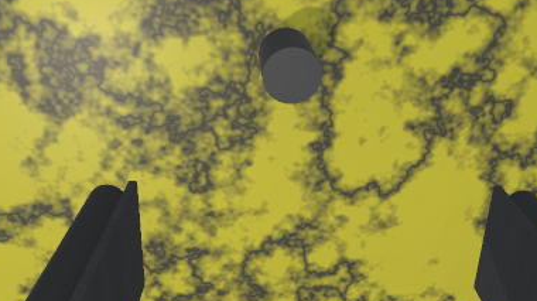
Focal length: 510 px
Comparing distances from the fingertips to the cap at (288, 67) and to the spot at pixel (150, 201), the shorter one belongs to the cap at (288, 67).
